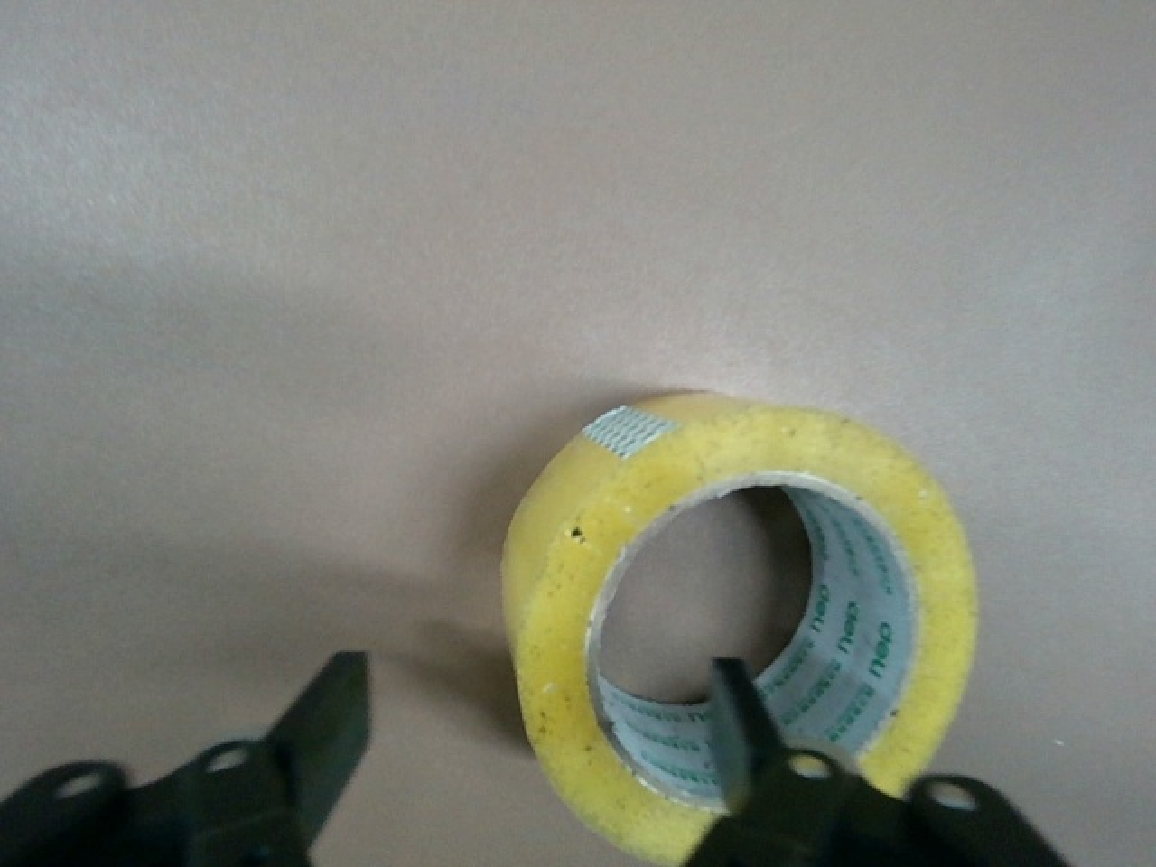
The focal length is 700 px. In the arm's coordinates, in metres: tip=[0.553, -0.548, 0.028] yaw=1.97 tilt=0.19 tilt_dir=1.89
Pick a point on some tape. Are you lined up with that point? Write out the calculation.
Tape: pixel (869, 678)
Spot straight below the gripper: (539, 705)
Error right in the picture ≈ 0.084 m
Error up in the picture ≈ -0.001 m
Picture right, in the arm's axes = (cos(yaw), sin(yaw)) = (cos(1.97), sin(1.97)) = (-0.389, 0.921)
Picture up, in the arm's axes = (-sin(yaw), cos(yaw)) = (-0.921, -0.389)
Move = error right · picture right + error up · picture up = 0.084 · (-0.389, 0.921) + (-0.001) · (-0.921, -0.389) = (-0.032, 0.078) m
Target = tip + move = (0.553, -0.548) + (-0.032, 0.078) = (0.521, -0.470) m
Distance to move = √((-0.032)² + 0.078²) = 0.084 m
Lined up (within 0.02 m)? 0.084 ≥ 0.02, so no
